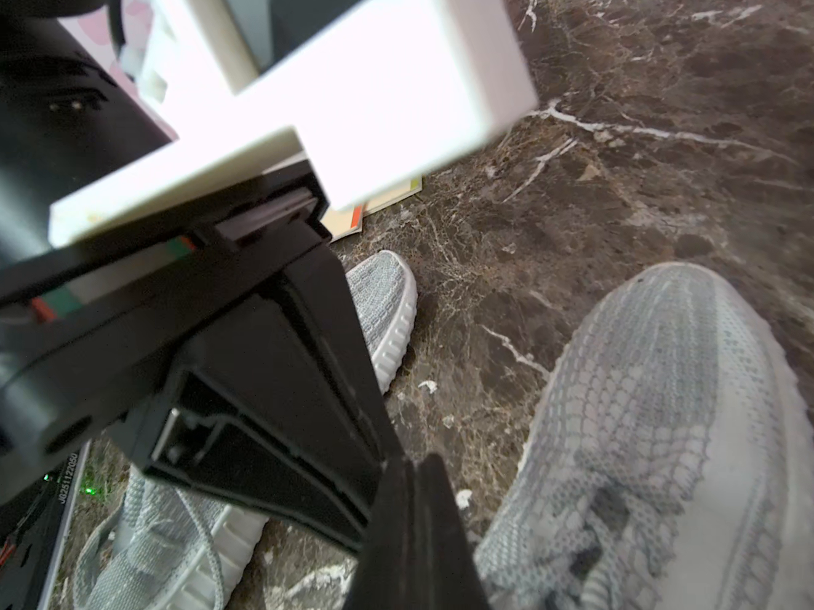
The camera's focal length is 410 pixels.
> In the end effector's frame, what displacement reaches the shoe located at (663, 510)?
Right: 8.3 cm; down: 4.3 cm; forward: 2.2 cm.
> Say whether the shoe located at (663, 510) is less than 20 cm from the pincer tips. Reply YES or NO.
YES.
